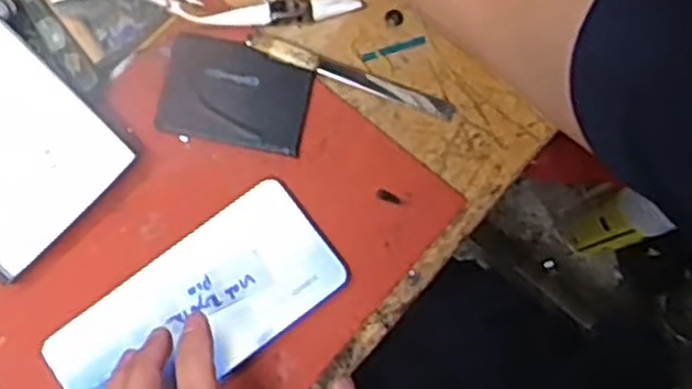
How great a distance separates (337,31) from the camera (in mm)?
507

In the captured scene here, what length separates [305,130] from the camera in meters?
0.482

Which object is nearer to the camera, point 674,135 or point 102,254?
point 674,135

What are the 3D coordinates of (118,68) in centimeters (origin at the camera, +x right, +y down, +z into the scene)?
(-13.6, -7.5, 49.0)

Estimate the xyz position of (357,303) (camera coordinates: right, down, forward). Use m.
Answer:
(0.006, 0.059, 0.461)

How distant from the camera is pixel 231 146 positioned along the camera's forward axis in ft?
1.570

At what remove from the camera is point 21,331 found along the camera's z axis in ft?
1.477

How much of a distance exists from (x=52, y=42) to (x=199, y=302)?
0.175m

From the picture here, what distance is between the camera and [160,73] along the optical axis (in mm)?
489

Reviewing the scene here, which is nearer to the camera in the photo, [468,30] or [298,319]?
[468,30]

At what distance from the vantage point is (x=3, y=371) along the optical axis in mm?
444

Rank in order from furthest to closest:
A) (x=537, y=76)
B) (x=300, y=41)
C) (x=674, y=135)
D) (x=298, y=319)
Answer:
(x=300, y=41) > (x=298, y=319) > (x=537, y=76) > (x=674, y=135)

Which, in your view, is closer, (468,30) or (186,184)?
(468,30)

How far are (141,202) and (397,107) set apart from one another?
0.523 feet

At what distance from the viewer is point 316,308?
456mm

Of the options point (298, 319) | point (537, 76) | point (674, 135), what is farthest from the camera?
point (298, 319)

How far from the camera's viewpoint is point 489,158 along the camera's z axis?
1.603 feet

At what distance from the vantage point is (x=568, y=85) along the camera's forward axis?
0.293 metres

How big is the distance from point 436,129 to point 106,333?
0.720 feet

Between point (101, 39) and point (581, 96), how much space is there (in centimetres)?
31.4

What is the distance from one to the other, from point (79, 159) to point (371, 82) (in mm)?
175

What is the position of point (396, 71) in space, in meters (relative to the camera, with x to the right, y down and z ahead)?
(0.030, -0.073, 0.500)

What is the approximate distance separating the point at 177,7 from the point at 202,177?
4.05 inches
